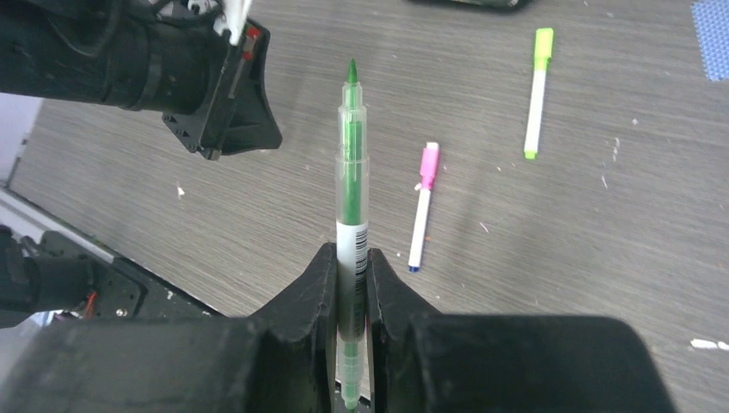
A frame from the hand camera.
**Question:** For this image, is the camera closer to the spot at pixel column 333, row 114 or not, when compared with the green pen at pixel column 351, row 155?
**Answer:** No.

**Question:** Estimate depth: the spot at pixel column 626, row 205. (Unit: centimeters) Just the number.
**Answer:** 27.6

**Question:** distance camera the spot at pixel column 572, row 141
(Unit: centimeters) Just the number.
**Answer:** 29.4

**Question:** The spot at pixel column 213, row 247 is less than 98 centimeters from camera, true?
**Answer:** Yes.

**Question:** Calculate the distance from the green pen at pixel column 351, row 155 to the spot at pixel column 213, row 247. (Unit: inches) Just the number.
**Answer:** 13.5

